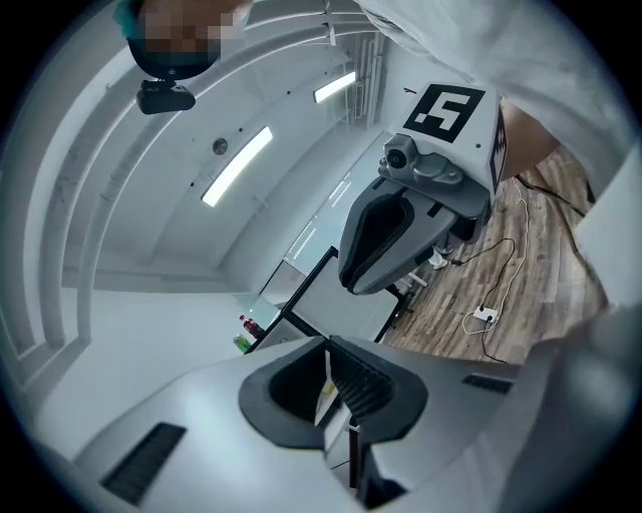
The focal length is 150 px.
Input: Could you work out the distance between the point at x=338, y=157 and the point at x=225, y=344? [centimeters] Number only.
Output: 394.0
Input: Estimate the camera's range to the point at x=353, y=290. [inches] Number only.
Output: 4.8
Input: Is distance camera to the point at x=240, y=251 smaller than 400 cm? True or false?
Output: True
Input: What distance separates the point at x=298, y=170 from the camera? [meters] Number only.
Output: 3.053
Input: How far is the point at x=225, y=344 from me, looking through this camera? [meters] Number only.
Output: 1.256
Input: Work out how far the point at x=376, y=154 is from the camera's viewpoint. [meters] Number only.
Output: 3.142
